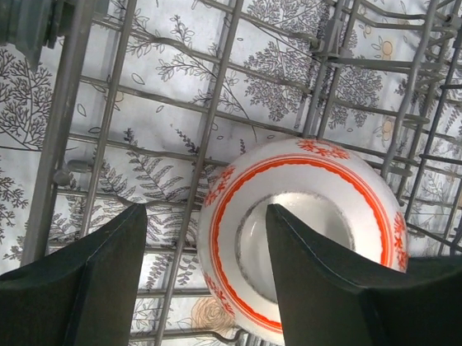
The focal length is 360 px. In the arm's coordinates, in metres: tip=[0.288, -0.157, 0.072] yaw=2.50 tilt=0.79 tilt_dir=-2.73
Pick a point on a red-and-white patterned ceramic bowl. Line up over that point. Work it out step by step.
Red-and-white patterned ceramic bowl: at (297, 173)
Going straight down, the gripper lands at: (159, 174)
Offset right in the image ~ 0.045 m
Offset up in the image ~ 0.010 m
Image right, in the arm's axes = (cos(yaw), sin(yaw)) = (cos(2.50), sin(2.50)) = (-0.801, 0.598)
Image up, in the arm's axes = (-sin(yaw), cos(yaw)) = (-0.598, -0.801)
Move = offset right * image right + offset up * image up = 0.045 * (-0.801, 0.598) + 0.010 * (-0.598, -0.801) = (-0.042, 0.019) m
Goal = tip + move = (0.288, -0.157) + (-0.042, 0.019) = (0.246, -0.138) m
Distance to move = sqrt((-0.042)**2 + 0.019**2) = 0.046 m
Lined up to begin with (within 0.02 m)? 0.046 >= 0.02, so no
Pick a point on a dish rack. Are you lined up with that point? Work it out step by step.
Dish rack: at (445, 27)
Going straight down, the gripper lands at: (159, 174)
Offset right in the image ~ 0.240 m
Offset up in the image ~ 0.098 m
Image right, in the arm's axes = (cos(yaw), sin(yaw)) = (cos(2.50), sin(2.50)) = (-0.801, 0.598)
Image up, in the arm's axes = (-sin(yaw), cos(yaw)) = (-0.598, -0.801)
Move = offset right * image right + offset up * image up = 0.240 * (-0.801, 0.598) + 0.098 * (-0.598, -0.801) = (-0.251, 0.065) m
Goal = tip + move = (0.288, -0.157) + (-0.251, 0.065) = (0.037, -0.092) m
Distance to move = sqrt((-0.251)**2 + 0.065**2) = 0.259 m
Lined up (within 0.02 m)? 0.259 >= 0.02, so no
